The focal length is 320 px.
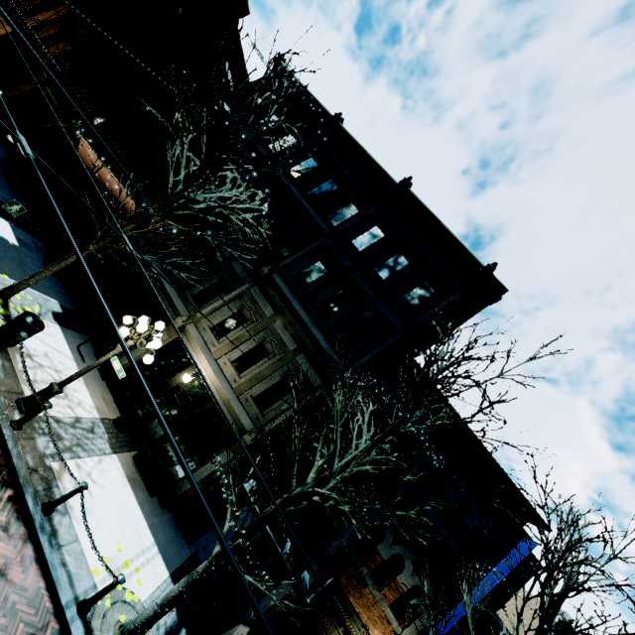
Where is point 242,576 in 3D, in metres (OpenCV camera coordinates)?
(-0.34, 1.17, 1.44)

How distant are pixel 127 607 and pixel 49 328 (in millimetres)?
8342

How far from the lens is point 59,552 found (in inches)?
248

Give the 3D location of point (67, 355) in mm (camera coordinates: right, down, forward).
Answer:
(-8246, 1262, 10492)

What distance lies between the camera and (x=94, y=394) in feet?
34.7

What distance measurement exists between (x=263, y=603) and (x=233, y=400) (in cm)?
607

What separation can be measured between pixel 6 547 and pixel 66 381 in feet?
10.9

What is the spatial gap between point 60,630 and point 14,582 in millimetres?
1204

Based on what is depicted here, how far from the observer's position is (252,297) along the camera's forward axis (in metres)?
12.5

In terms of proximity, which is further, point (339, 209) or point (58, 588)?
point (339, 209)

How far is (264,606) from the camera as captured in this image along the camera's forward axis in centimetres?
955

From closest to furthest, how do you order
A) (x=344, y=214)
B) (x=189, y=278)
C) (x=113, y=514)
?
(x=113, y=514) < (x=189, y=278) < (x=344, y=214)

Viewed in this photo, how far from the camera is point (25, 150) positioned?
2.23 meters

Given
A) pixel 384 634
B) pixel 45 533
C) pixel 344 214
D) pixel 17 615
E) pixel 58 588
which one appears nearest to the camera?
pixel 17 615

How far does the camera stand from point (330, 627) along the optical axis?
9.66 metres

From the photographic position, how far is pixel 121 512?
8.48 metres

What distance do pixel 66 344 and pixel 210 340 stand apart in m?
4.65

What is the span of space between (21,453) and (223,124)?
30.0 feet

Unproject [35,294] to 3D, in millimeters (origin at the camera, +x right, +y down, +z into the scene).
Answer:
(-9682, -800, 10891)

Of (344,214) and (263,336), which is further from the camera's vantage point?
(344,214)

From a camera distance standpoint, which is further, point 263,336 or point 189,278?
point 189,278

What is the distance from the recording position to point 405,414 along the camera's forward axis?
7055mm

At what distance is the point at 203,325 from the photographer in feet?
40.2
